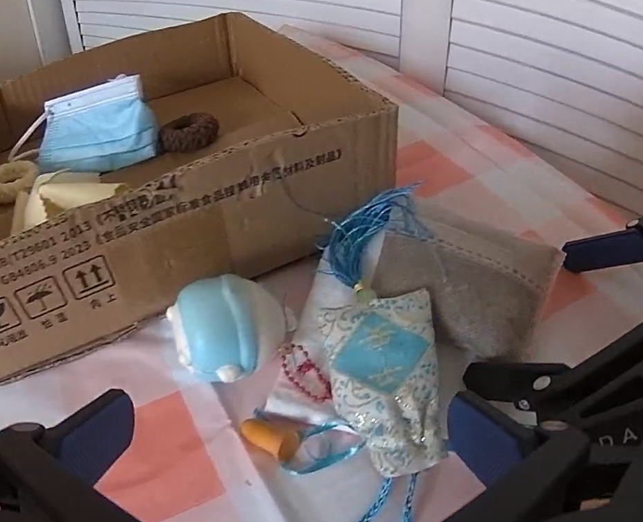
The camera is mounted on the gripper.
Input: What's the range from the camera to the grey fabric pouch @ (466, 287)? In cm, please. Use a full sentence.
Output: Looking through the camera, the grey fabric pouch @ (466, 287) is about 22.0 cm away.
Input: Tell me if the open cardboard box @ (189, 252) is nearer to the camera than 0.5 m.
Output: Yes
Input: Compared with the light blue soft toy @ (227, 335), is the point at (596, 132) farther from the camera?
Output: Yes
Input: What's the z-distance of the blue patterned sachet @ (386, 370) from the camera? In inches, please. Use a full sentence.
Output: The distance between the lens and the blue patterned sachet @ (386, 370) is 7.7 in.
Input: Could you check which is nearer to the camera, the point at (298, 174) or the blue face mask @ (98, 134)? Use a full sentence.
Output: Between the point at (298, 174) and the blue face mask @ (98, 134), the lens is nearest to the point at (298, 174).
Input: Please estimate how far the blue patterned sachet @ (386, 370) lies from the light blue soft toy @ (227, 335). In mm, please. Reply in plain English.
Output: Straight-line distance, the blue patterned sachet @ (386, 370) to the light blue soft toy @ (227, 335): 64 mm.
